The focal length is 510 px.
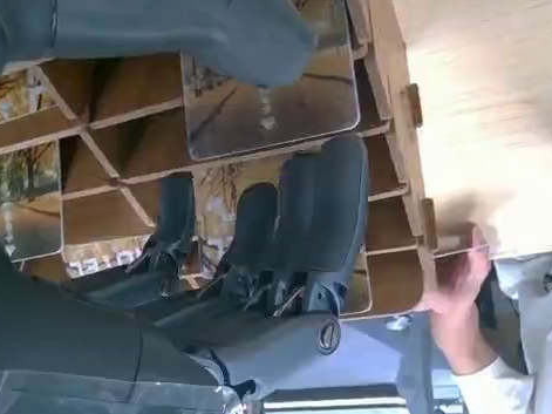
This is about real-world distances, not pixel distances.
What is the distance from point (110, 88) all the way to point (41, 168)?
53 mm

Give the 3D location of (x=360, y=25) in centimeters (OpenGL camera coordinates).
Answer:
(2.3, 4.8, -13.5)

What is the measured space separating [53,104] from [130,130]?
28 millimetres

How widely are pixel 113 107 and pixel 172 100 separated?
0.023 m

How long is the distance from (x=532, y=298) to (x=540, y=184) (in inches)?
20.14

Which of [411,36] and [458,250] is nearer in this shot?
[411,36]

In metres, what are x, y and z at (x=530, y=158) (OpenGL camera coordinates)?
(0.184, 0.035, -0.356)

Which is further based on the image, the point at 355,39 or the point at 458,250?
the point at 458,250

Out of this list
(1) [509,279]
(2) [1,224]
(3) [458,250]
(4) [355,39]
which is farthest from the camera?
(1) [509,279]

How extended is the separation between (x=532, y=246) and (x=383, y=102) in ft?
1.414

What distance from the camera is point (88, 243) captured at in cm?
21.6

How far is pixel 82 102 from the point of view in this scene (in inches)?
6.80

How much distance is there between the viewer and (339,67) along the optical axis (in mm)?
132

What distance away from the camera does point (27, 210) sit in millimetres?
207

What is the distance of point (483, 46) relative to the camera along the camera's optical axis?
0.252 metres

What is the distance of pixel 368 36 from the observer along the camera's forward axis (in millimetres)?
136

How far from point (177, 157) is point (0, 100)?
77mm

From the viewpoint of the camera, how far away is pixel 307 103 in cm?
13.4

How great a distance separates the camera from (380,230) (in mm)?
192

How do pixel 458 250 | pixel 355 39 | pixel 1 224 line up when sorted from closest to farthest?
1. pixel 355 39
2. pixel 1 224
3. pixel 458 250

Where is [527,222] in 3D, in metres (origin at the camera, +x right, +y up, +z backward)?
(0.235, -0.014, -0.458)

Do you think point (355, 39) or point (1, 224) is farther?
point (1, 224)

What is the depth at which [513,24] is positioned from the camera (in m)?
0.237
